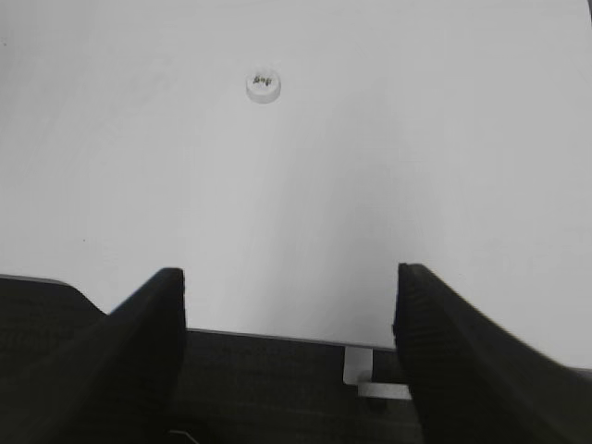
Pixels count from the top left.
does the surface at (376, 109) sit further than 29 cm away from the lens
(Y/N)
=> Y
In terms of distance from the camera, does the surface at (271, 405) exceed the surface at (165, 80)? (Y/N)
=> Y
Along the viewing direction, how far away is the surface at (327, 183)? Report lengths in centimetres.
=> 38.0 cm
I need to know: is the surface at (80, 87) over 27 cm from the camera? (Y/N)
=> Y
